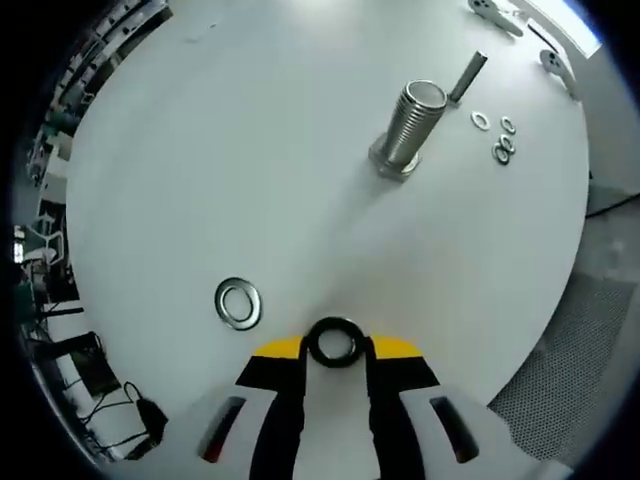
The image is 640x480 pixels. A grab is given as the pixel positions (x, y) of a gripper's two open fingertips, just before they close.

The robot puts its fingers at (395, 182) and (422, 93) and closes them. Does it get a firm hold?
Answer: Yes

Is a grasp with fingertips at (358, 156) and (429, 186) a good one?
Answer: No

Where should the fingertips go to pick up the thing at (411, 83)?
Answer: [[372, 111], [444, 151]]

